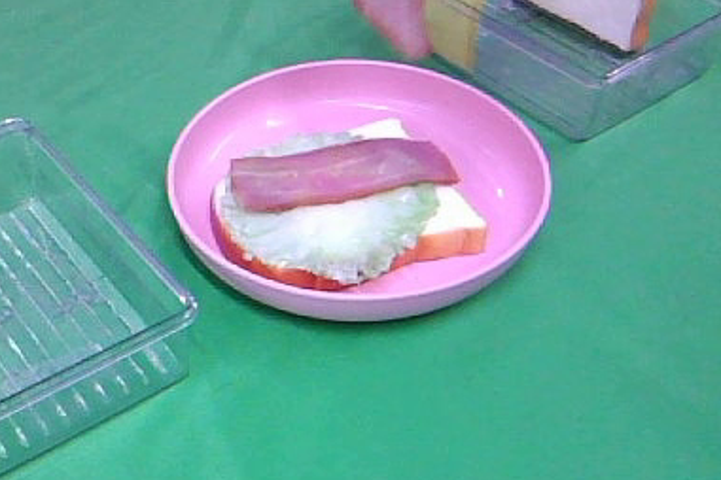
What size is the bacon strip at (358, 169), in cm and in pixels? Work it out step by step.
Actual size ≈ 12.3 cm
Opposite edges: (231, 189), (444, 156)
Size in the image = √((444 − 231)² + (189 − 156)²) = 216 px
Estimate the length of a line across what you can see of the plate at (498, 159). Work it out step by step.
Actual size ≈ 20.7 cm
Opposite edges: (167, 189), (549, 189)
Size in the image = 549 − 167 = 382 px
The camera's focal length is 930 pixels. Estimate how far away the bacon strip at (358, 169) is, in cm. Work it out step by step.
Distance from the camera = focal length × actual size / size in the image = 930 × 12.3 / 216 = 53.0 cm
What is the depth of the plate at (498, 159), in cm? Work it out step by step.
Distance from the camera = focal length × actual size / size in the image = 930 × 20.7 / 382 = 50.4 cm
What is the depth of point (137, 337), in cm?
42.2
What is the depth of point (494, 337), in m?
0.477
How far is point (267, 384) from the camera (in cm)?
46.2
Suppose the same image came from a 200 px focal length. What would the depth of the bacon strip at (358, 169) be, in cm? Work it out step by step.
Distance from the camera = focal length × actual size / size in the image = 200 × 12.3 / 216 = 11.4 cm
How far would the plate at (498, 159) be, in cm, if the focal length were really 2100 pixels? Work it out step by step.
Distance from the camera = focal length × actual size / size in the image = 2100 × 20.7 / 382 = 113.8 cm
